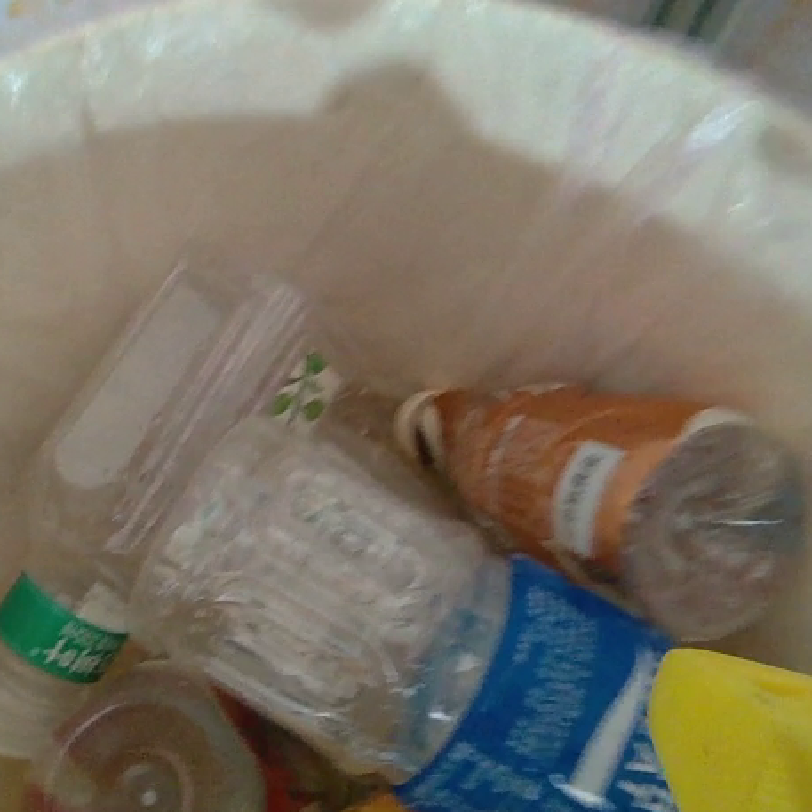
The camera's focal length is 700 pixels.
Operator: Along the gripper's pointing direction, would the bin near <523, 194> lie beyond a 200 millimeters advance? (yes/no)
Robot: No
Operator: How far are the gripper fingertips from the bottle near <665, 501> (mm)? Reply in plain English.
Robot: That's about 104 millimeters.
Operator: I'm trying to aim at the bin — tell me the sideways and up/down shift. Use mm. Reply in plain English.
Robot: The move is 57 millimeters right and 47 millimeters up.
